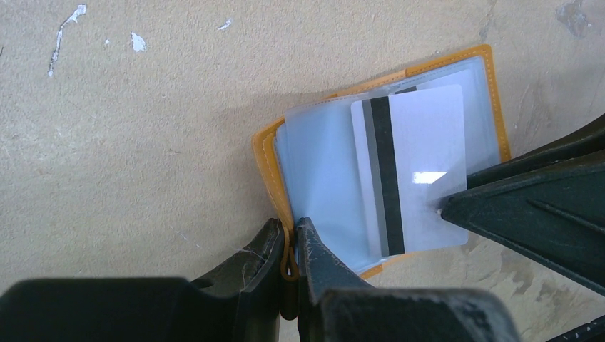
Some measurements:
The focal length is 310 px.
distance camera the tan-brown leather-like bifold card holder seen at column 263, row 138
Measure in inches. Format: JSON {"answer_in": 5.5}
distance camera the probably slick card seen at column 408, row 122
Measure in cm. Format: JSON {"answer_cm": 15.3}
